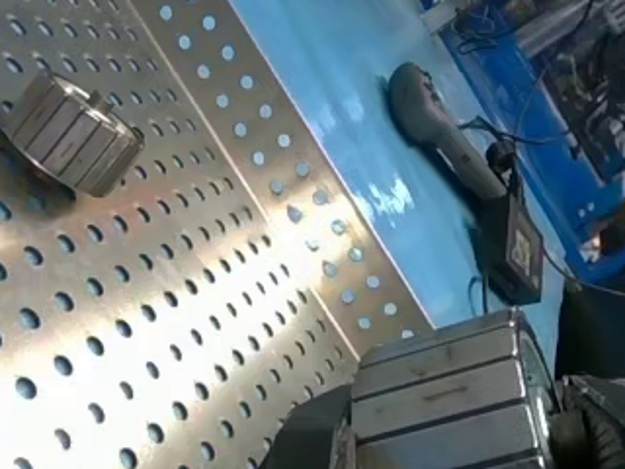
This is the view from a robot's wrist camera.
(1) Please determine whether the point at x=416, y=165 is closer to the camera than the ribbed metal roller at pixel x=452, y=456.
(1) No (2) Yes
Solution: 1
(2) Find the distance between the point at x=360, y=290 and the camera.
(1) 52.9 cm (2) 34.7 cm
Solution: 2
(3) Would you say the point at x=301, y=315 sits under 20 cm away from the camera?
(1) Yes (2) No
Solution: 2
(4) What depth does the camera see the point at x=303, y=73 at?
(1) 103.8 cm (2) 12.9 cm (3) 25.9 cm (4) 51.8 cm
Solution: 4
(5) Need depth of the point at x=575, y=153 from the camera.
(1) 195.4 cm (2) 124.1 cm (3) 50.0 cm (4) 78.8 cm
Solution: 2
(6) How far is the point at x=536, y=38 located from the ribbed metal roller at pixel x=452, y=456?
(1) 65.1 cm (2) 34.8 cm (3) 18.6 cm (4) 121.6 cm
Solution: 4
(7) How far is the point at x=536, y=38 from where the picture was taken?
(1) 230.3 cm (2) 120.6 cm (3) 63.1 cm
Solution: 2
